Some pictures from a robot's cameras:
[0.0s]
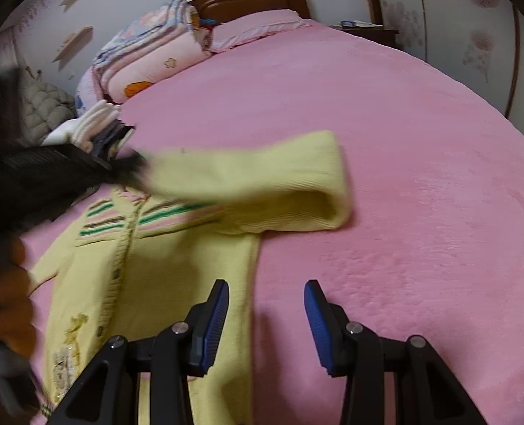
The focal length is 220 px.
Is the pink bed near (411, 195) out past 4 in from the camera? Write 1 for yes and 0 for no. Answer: 1
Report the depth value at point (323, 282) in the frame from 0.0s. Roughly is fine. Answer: 6 in
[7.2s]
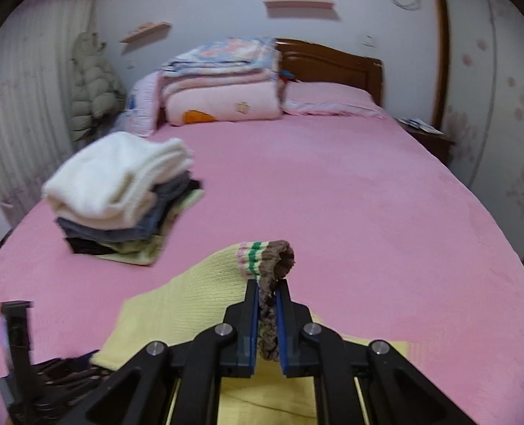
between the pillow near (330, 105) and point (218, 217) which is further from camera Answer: the pillow near (330, 105)
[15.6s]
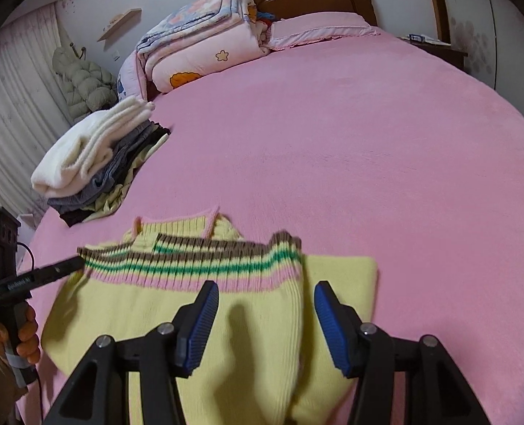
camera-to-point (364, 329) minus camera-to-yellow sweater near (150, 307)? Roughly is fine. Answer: -4 in
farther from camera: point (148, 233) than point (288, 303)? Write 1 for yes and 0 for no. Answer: 1
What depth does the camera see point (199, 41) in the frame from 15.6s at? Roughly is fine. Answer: 33 in
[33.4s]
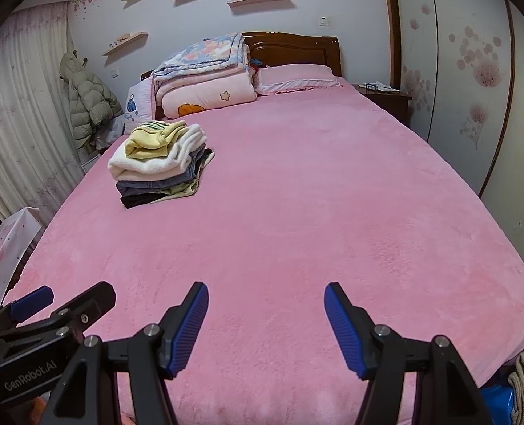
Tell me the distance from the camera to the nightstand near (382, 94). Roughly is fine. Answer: 55 in
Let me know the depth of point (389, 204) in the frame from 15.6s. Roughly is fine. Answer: 7 in
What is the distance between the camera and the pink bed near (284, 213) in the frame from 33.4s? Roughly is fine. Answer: 19 in
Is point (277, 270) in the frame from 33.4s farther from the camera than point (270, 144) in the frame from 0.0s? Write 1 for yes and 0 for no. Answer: 1
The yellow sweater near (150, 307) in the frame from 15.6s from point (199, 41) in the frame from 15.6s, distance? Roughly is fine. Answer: 47 in
